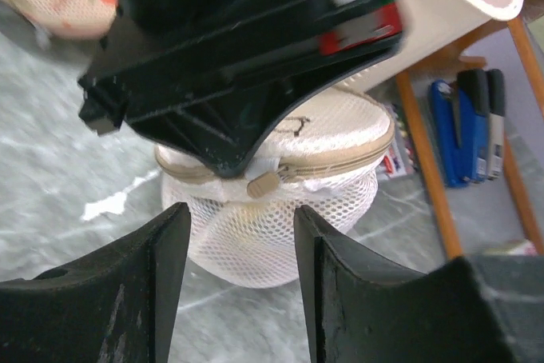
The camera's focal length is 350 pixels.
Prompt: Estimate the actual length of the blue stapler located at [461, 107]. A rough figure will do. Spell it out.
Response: thirteen centimetres

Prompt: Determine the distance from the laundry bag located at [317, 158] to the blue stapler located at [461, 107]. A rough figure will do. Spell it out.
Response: thirty-five centimetres

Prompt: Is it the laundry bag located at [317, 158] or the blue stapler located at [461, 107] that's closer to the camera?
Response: the laundry bag

